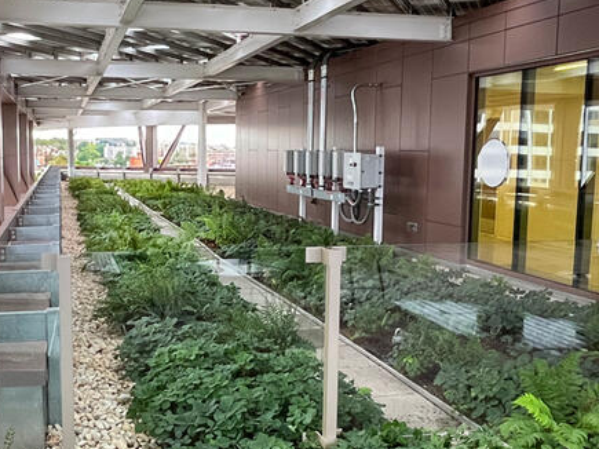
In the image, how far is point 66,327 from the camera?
370 centimetres

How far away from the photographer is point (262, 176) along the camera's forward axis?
2051cm

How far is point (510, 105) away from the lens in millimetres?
10081

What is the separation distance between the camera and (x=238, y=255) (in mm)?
5452

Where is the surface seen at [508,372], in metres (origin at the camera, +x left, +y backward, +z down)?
(-1.32, -4.63, 0.95)

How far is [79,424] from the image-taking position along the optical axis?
4.43 metres

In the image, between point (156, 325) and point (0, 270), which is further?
point (156, 325)

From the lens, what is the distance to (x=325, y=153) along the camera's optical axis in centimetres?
1385

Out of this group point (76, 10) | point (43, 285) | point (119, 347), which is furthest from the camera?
point (76, 10)

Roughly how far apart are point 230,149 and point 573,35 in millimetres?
54009

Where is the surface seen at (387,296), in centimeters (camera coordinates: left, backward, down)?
(-59, -493, 50)

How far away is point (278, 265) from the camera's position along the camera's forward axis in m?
5.26

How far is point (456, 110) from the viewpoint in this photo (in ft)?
35.7

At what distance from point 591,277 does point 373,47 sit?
9215mm

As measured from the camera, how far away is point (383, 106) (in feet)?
42.9

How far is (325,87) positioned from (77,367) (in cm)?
1154

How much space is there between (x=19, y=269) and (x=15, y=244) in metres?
0.88

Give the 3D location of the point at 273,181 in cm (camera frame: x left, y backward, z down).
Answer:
(80, -1940, -119)

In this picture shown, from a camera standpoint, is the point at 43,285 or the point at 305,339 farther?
the point at 305,339

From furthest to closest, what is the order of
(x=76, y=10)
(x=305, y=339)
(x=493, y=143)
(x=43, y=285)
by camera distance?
(x=493, y=143), (x=76, y=10), (x=305, y=339), (x=43, y=285)

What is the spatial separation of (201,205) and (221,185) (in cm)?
1934

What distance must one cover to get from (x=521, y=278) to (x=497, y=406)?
124cm

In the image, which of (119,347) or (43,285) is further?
(119,347)
